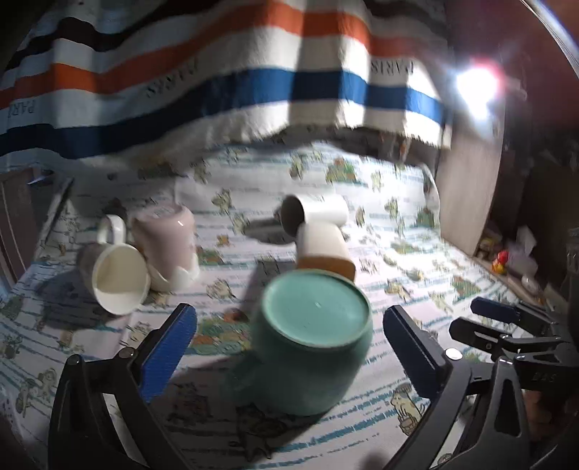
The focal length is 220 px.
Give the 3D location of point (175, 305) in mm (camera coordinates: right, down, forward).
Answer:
(-133, 75, 230)

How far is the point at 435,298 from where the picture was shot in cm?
27.8

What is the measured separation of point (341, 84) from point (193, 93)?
0.252m

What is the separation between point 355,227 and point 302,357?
1.361ft

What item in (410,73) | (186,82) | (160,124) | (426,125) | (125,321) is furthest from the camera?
(426,125)

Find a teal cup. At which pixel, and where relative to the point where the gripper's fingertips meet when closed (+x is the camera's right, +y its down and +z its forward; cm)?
[311, 340], offset (1.2, 1.8, -2.1)

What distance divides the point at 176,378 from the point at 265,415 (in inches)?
3.25

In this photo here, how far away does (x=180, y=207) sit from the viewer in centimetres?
25.6

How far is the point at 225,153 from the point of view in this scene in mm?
394

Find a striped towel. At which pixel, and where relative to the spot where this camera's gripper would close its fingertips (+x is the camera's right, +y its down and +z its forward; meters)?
(253,83), offset (-0.051, -0.265, 0.131)

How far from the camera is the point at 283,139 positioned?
50.4 cm

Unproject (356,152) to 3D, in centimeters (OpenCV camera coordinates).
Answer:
(17.6, -23.0, 52.5)

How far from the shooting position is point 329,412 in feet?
0.459

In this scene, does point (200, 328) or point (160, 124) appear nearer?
point (200, 328)

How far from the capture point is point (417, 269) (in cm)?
34.9

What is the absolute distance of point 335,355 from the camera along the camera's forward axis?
0.107 m

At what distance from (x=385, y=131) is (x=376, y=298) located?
1.338 feet

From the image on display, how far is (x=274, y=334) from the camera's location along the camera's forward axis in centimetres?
11.3

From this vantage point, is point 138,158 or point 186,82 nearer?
point 186,82

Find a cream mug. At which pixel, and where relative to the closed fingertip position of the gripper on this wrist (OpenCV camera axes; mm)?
[116,275], offset (-226, 10, 95)
